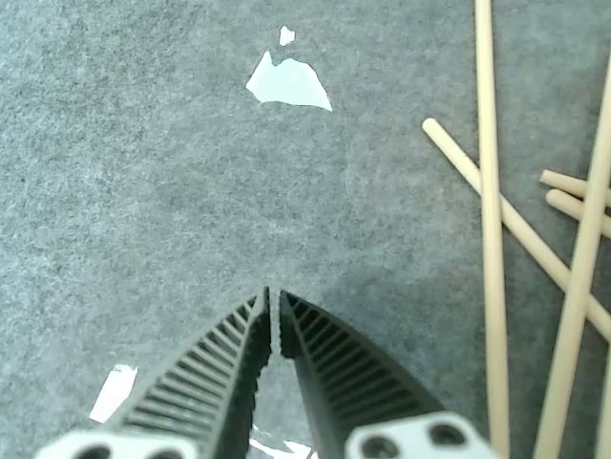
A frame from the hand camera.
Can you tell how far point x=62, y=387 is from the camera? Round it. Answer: 6 in or so.
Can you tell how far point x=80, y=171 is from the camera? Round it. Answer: 7 in or so.
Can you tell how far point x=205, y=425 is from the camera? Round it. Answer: 3 in or so.
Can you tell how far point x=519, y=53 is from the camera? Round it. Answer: 6 in or so.
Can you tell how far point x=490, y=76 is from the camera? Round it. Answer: 6 in or so.
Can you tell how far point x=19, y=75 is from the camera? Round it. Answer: 7 in or so.
